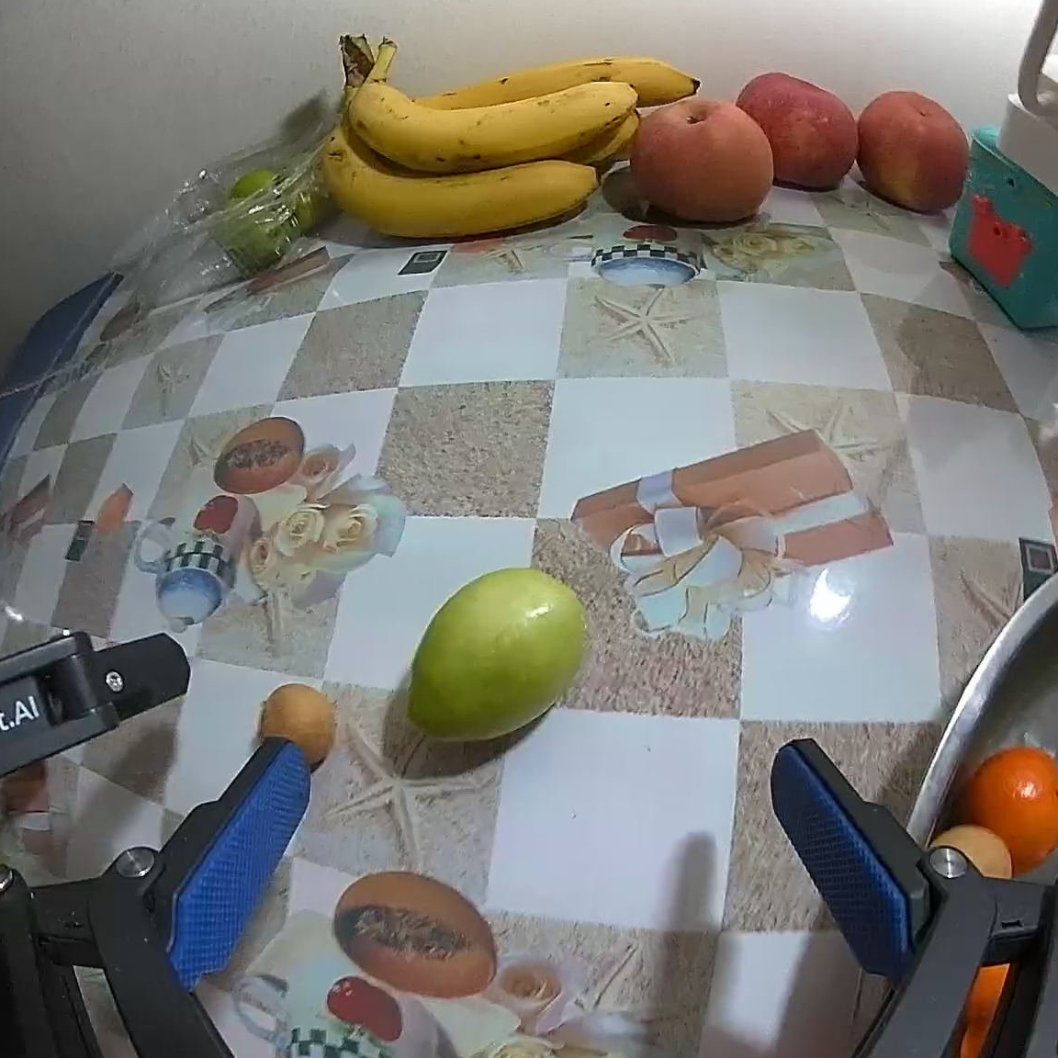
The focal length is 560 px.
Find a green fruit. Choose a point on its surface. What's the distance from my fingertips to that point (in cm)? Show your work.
Where the fingertips would meet: pixel (541, 738), depth ≈ 12.9 cm
Green fruit: pixel (499, 656), depth ≈ 13.5 cm
Ahead = object depth - fingertip depth = 13.5 - 12.9 = 0.6 cm
Right of the fingertips ≈ -1.0 cm
Down from the fingertips ≈ -1.9 cm
Total distance = sqrt(ahead^2 + right^2 + down^2) = sqrt(0.6^2 + (-1.0)^2 + (-1.9)^2) = 2.2 cm
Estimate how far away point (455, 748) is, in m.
0.164
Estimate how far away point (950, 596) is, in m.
0.148
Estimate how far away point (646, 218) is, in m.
0.246
